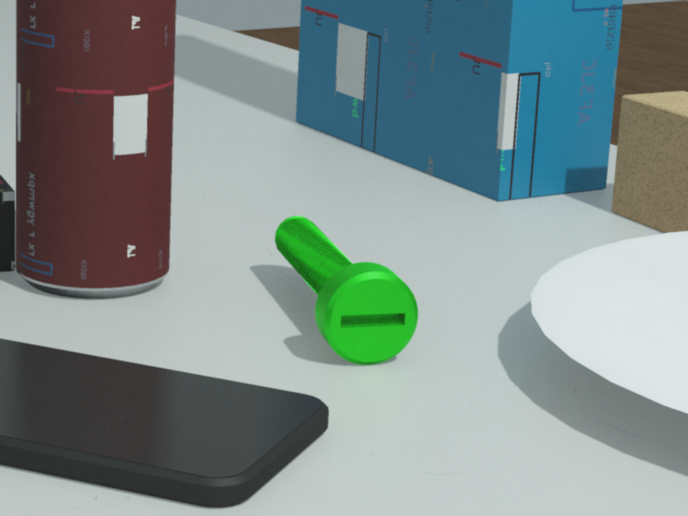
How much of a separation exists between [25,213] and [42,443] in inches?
6.35

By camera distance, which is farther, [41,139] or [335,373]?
[41,139]

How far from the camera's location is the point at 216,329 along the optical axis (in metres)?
0.624

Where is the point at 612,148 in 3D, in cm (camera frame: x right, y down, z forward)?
(12.8, -5.2, 91.4)

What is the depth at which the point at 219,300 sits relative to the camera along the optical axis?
65.4 centimetres

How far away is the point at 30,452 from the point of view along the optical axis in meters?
0.500

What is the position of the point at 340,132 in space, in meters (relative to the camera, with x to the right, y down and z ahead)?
(-0.002, -0.059, 0.901)

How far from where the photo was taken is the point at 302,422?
52.4cm

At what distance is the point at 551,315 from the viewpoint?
1.963ft

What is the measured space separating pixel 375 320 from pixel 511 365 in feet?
0.150

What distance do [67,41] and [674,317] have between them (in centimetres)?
21.9

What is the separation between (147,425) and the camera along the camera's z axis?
51.7 cm

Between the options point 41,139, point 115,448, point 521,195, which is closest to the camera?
point 115,448

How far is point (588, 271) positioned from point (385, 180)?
0.194 m

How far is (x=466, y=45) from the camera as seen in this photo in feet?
2.657

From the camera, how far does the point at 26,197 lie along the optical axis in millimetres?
644

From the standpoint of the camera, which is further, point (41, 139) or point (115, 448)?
point (41, 139)

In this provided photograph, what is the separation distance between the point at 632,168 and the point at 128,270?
0.777 feet

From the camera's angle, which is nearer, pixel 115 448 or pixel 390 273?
pixel 115 448

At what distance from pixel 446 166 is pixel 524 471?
32.7 cm

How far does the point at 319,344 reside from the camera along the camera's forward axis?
2.016 ft

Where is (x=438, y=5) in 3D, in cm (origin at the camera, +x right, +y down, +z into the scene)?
(4.1, -10.9, 82.4)

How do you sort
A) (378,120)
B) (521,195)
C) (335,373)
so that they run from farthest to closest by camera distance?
(378,120), (521,195), (335,373)
